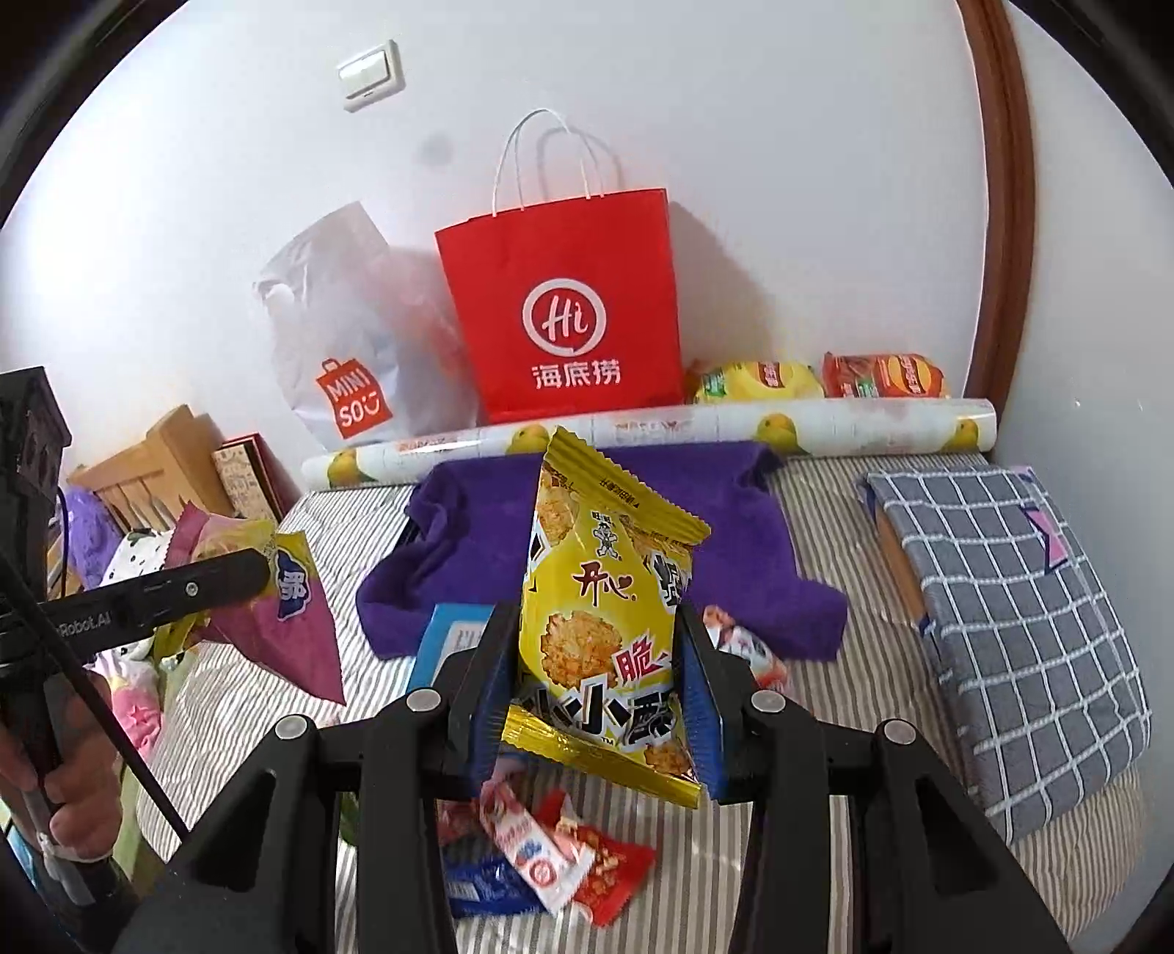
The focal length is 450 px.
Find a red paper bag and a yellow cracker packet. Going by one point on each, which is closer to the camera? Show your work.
Red paper bag: pixel (564, 293), depth: about 41.1 cm
Yellow cracker packet: pixel (609, 568), depth: about 9.5 cm
Compare the depths: 9.5 < 41.1
Closer: yellow cracker packet
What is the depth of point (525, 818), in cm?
18.1
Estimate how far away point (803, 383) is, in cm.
48.9
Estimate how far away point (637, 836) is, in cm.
20.7
